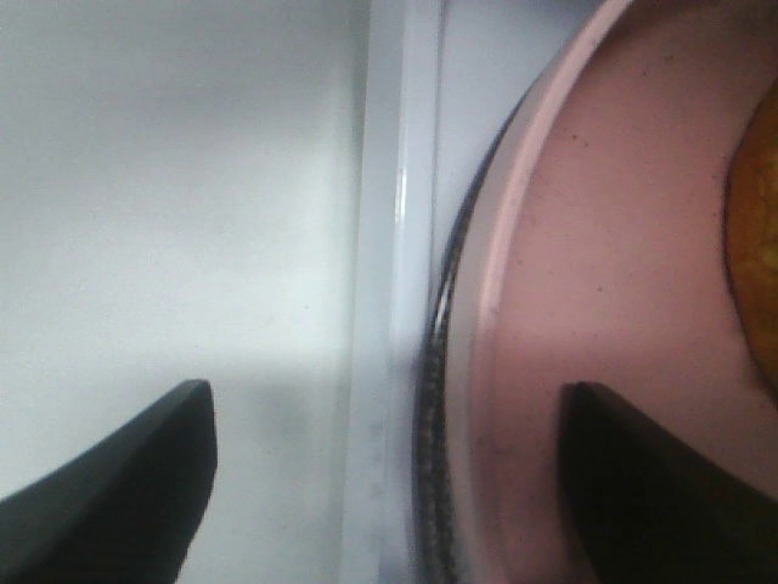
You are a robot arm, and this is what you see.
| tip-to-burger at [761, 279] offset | right: 8 centimeters, up: 3 centimeters, forward: 1 centimeter |
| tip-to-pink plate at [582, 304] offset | right: 4 centimeters, up: 2 centimeters, forward: 1 centimeter |
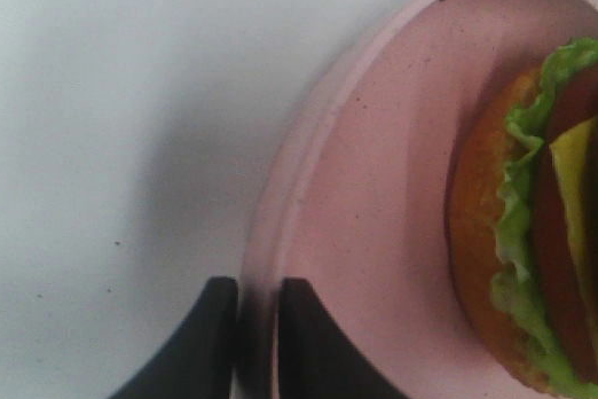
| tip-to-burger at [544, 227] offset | right: 7 centimeters, up: 1 centimeter, forward: 3 centimeters |
